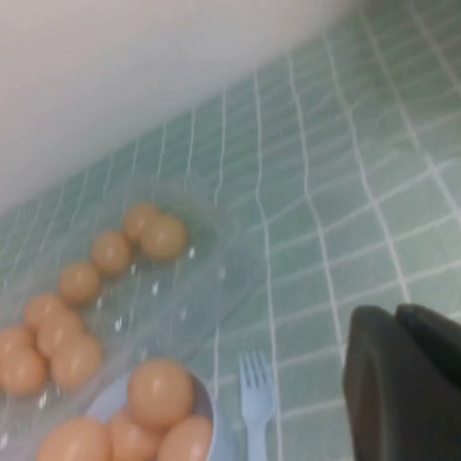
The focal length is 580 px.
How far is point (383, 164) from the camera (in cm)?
45.9
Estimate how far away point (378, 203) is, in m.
0.438
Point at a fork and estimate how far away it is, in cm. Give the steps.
Pixel: (257, 393)
Edges: (242, 407), (276, 405)
Apparent size = sqrt((276 - 242)^2 + (407 - 405)^2) = 34 px
Actual size: about 2.3 cm
Depth = focal length * actual size / apparent size = 580 * 2.3 / 34 = 39.2 cm
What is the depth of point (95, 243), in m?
0.593
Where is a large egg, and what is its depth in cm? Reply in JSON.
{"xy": [187, 442], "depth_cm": 34.0}
